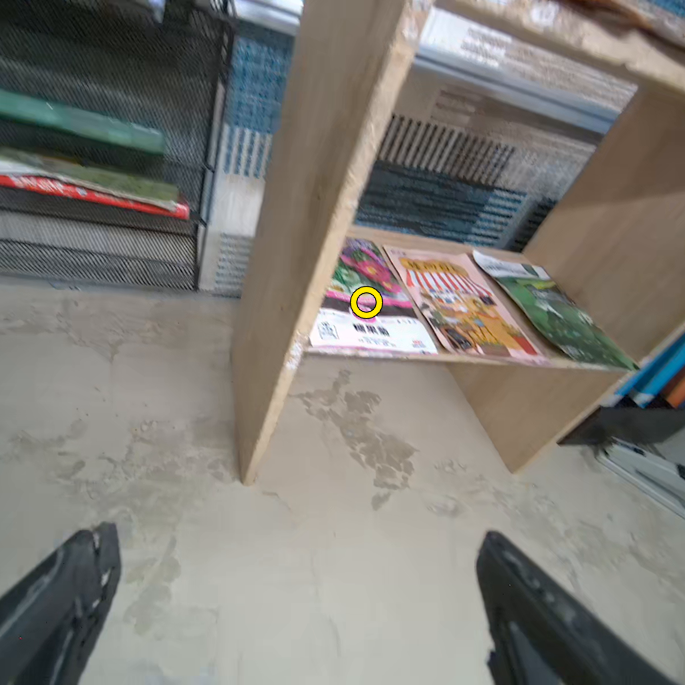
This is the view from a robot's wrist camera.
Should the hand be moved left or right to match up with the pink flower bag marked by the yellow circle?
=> Right
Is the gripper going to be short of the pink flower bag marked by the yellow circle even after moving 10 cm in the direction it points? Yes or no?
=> Yes
